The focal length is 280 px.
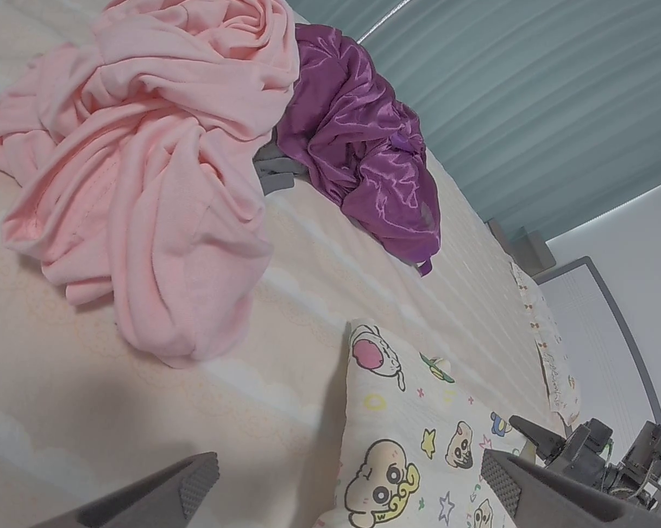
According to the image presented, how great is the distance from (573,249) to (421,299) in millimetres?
1786

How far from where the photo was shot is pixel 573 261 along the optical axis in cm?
138.1

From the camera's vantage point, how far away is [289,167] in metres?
0.267

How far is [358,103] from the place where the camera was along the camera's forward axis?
23.8 cm

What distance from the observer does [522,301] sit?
43.35 inches

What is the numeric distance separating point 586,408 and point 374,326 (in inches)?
57.61

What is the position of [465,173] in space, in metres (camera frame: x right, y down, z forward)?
(0.738, -0.530, 1.476)

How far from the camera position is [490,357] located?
17.57 inches

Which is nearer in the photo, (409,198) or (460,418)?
(460,418)

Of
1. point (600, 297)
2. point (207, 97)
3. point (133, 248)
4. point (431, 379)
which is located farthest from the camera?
point (600, 297)

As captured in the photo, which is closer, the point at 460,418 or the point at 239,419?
the point at 239,419

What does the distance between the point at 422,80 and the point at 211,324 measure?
1505 mm

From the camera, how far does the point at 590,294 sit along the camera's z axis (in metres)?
1.192

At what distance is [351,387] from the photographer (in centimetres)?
15.6

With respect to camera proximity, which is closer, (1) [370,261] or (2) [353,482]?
(2) [353,482]

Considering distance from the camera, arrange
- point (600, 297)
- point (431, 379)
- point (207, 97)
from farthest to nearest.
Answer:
point (600, 297) → point (431, 379) → point (207, 97)

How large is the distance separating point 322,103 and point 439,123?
53.64 inches

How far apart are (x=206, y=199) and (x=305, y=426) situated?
134 millimetres

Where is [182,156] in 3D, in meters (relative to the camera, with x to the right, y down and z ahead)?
(-0.056, -0.042, 0.101)

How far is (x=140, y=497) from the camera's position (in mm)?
46

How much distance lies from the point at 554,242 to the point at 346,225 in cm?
194.4

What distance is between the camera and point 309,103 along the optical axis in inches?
8.88

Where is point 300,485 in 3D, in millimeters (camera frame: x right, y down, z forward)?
(-19, 121, 125)
